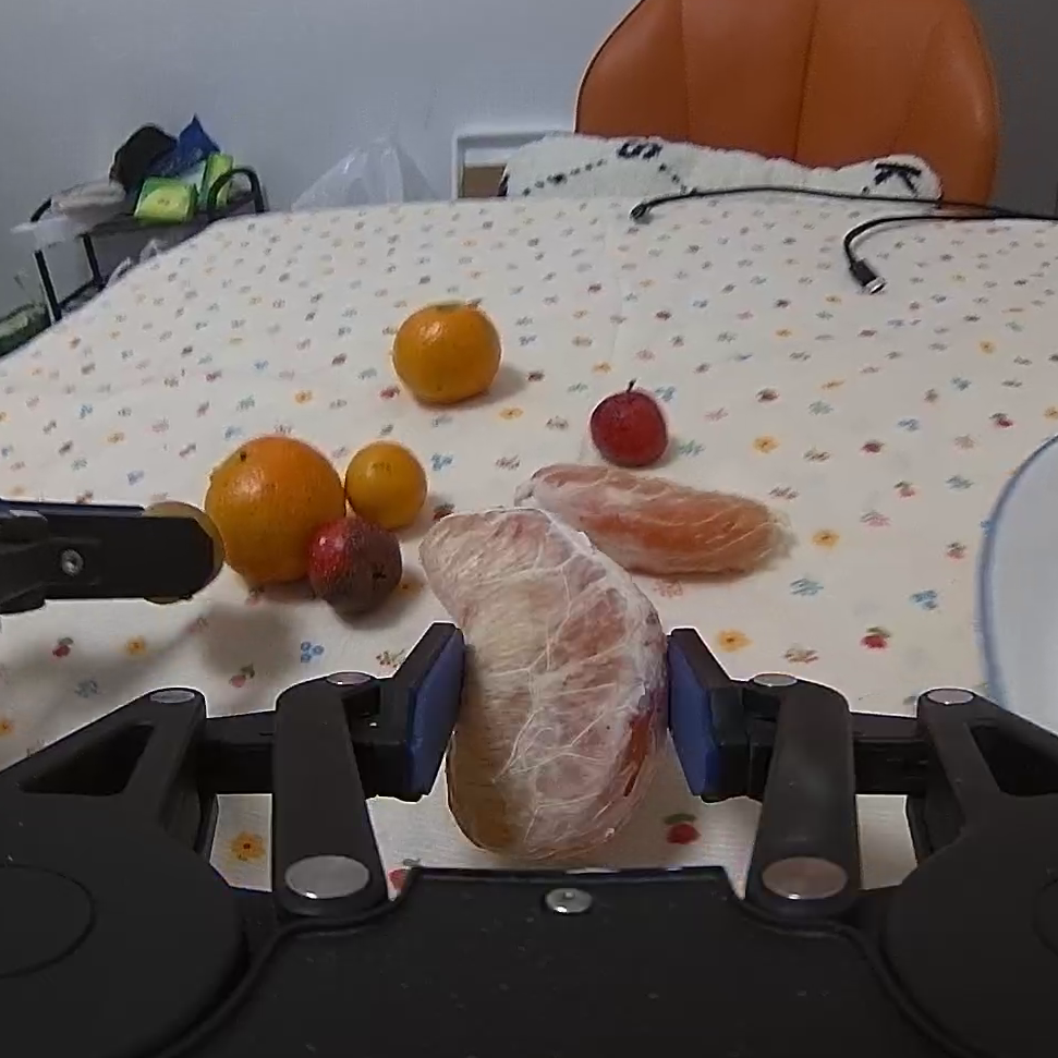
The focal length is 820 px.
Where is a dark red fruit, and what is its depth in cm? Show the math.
Pixel: (355, 564)
Edge pixels: (309, 545), (396, 589)
Size in the image = √((396 − 309)² + (589 − 545)²) = 97 px
Actual size ≈ 2.6 cm
Depth = focal length × actual size ÷ size in the image = 820 × 2.6 ÷ 97 = 22.0 cm
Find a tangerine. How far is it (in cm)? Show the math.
Pixel: (447, 352)
Edge pixels: (391, 354), (501, 354)
Size in the image = 501 − 391 = 110 px
Actual size ≈ 4.1 cm
Depth = focal length × actual size ÷ size in the image = 820 × 4.1 ÷ 110 = 30.6 cm
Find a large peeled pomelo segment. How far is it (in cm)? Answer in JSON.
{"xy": [550, 689], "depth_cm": 12.5}
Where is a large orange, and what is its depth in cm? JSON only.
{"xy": [272, 521], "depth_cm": 20.7}
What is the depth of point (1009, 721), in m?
0.08
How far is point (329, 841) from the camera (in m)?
0.06
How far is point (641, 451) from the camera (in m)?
0.26
